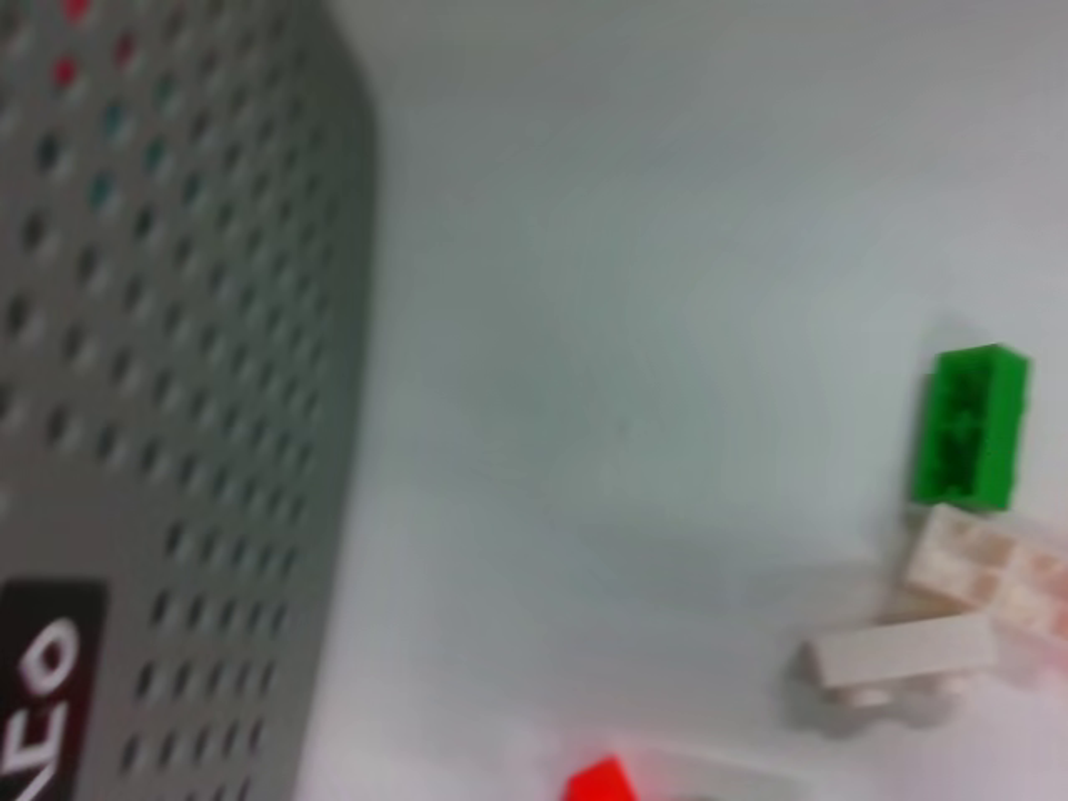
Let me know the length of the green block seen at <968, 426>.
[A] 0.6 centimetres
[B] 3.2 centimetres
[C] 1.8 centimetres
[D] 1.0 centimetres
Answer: B
